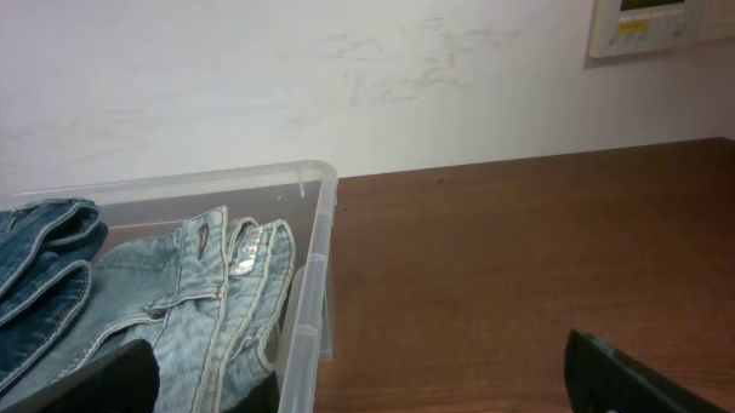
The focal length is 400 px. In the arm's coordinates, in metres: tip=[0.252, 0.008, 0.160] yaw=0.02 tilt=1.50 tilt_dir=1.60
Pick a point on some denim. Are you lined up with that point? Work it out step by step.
Denim: pixel (29, 246)
Where the gripper would land if lowered vertically: below the image
Error right in the image ~ -0.202 m
Error up in the image ~ 0.135 m
Image right, in the arm's axes = (cos(yaw), sin(yaw)) = (cos(0.02), sin(0.02)) = (1.000, 0.020)
Image up, in the arm's axes = (-sin(yaw), cos(yaw)) = (-0.020, 1.000)
Move = error right * image right + error up * image up = -0.202 * (1.000, 0.020) + 0.135 * (-0.020, 1.000) = (-0.205, 0.131) m
Goal = tip + move = (0.252, 0.008) + (-0.205, 0.131) = (0.047, 0.139) m
Length of the move = sqrt((-0.205)**2 + 0.131**2) = 0.243 m
Lined up (within 0.02 m)? 0.243 >= 0.02, so no
